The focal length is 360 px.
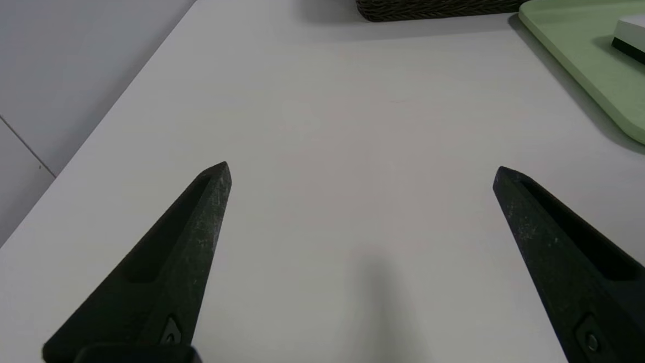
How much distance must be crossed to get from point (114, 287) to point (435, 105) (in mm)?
274

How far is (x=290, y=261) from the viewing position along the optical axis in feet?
0.666

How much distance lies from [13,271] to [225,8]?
41.9 cm

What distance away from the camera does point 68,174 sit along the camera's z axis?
279 mm

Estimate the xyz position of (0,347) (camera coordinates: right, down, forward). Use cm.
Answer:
(-16.3, 8.5, 18.5)

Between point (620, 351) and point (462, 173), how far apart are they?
0.589 feet

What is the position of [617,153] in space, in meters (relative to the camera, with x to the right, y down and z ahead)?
(0.201, -0.019, 0.234)

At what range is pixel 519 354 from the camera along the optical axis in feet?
0.508

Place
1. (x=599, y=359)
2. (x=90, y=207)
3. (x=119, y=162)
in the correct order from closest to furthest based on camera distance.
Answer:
(x=599, y=359)
(x=90, y=207)
(x=119, y=162)

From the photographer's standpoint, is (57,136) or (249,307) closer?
(249,307)

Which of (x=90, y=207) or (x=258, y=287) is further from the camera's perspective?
(x=90, y=207)

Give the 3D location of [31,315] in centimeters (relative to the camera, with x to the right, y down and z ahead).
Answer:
(-15.8, 7.3, 19.6)

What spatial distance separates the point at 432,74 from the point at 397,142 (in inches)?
4.22

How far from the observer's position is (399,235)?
0.207m

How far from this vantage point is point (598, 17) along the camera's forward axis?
373mm

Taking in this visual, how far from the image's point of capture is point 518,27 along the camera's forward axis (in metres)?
0.381

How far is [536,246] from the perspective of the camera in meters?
0.095

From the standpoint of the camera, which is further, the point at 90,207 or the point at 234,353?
the point at 90,207

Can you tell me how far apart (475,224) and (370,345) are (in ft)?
0.312

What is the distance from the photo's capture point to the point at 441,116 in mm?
283

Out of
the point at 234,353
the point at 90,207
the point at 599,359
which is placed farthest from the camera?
the point at 90,207

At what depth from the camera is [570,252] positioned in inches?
3.17

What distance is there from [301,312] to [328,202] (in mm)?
75
